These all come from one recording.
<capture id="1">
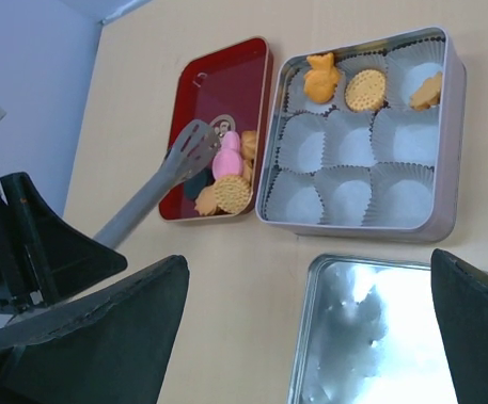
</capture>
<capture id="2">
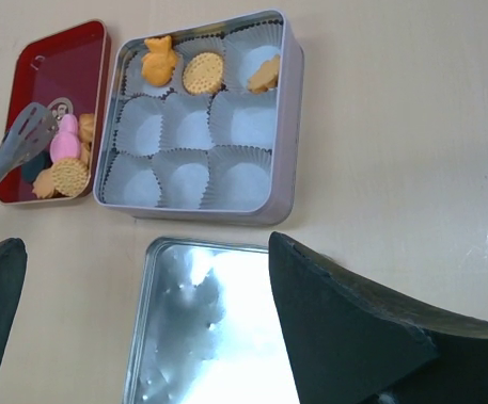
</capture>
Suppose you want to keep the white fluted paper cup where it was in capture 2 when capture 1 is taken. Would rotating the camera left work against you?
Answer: yes
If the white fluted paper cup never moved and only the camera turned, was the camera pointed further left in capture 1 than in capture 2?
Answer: yes
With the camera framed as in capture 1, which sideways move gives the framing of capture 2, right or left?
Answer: right
